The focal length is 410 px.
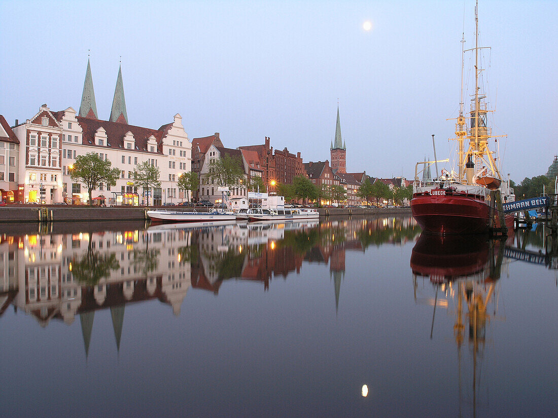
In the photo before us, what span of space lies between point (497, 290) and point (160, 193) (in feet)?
234

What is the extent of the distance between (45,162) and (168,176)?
2234 centimetres

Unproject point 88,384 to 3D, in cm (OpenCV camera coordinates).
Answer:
(-247, 227, 534)

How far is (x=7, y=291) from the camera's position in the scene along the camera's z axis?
10586mm

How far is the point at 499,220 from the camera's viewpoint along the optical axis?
37.0 meters

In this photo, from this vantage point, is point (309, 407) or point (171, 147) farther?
point (171, 147)

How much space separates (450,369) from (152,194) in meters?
74.6

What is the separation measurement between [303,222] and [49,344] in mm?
59221

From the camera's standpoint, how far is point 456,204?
1174 inches

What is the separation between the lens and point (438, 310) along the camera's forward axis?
9305mm

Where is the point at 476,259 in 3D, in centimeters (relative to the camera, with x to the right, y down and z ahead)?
(873, 224, 1820)

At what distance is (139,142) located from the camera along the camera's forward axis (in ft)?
252

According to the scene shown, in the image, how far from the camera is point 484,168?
39.2 m

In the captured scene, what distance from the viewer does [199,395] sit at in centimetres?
506

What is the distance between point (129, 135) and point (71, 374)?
73931 millimetres

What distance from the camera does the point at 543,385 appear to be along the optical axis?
551cm

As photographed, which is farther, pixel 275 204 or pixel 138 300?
pixel 275 204

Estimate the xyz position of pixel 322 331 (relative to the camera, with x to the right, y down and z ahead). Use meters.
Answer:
(0.82, 2.29, 7.68)

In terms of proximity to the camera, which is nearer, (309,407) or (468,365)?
(309,407)

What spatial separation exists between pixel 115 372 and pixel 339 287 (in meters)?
7.62

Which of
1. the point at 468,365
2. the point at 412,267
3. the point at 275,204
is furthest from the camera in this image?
the point at 275,204

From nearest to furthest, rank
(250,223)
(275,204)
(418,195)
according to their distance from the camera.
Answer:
(418,195)
(250,223)
(275,204)

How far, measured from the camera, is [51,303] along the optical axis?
9.29 meters
